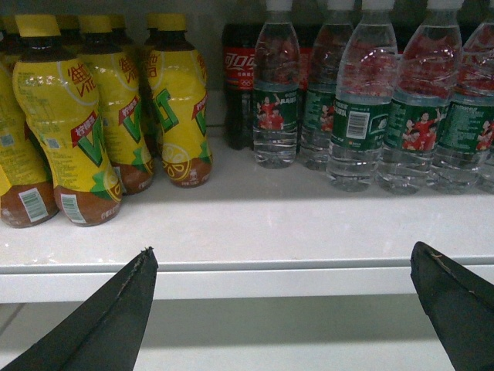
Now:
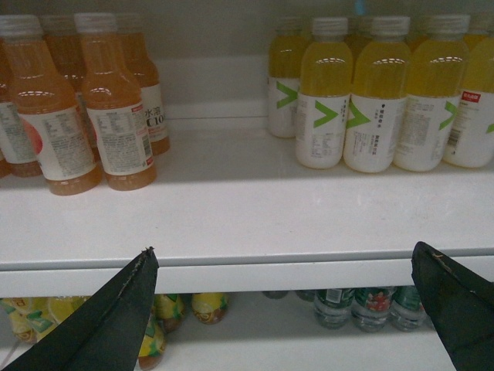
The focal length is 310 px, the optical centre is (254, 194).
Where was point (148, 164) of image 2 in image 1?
out of view
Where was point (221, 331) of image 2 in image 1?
[202, 194]
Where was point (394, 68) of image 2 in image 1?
out of view
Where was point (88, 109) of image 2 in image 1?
out of view
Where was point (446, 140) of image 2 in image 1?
out of view
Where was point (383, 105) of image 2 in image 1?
out of view
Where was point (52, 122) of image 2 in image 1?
out of view
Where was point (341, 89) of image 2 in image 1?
out of view
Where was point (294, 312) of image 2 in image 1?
[300, 181]
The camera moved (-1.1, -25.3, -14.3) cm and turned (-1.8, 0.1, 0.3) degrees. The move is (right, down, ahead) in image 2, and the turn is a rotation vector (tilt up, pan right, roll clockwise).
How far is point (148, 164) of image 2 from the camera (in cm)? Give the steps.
Same point in image 1: out of view, so can't triangulate
Depth ≈ 39.5 cm
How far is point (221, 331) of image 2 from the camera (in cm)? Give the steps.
Same point in image 1: (202, 194)
Lens distortion: small
With the camera's turn undone = (202, 194) rotated by (1.8, -0.1, -0.3) degrees = (201, 185)
Disparity in y = 185 - 331 = -146 px
Pixels from centre = 185 - 194 = -9 px
Depth = (focal length * move down - pixels from centre * move ahead) / disparity = (310 * (-25.3) - (-9) * (-14.3)) / (-146) = (-7843 - 128.7) / (-146) = -7971.7 / (-146) = 54.6 cm
